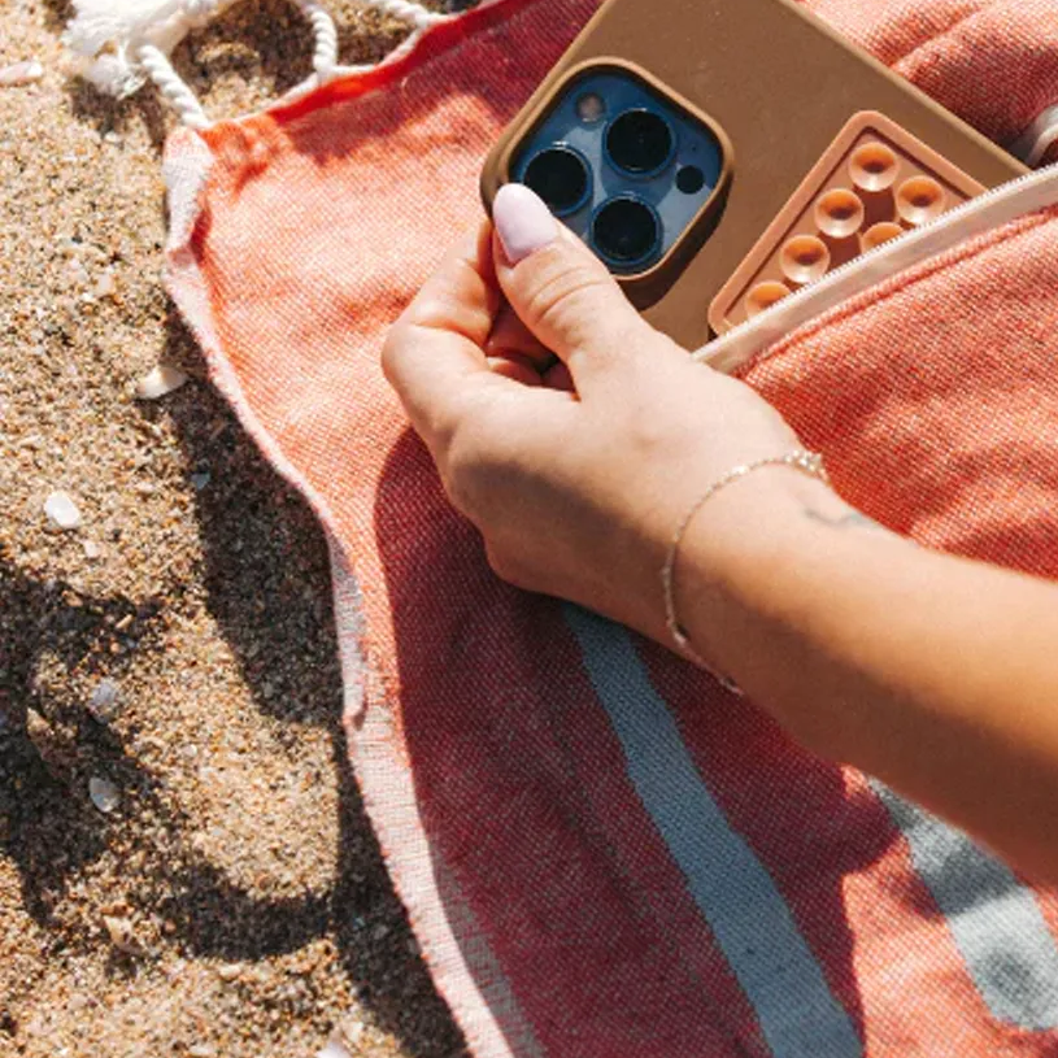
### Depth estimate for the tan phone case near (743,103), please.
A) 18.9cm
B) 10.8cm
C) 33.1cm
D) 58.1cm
D) 58.1cm

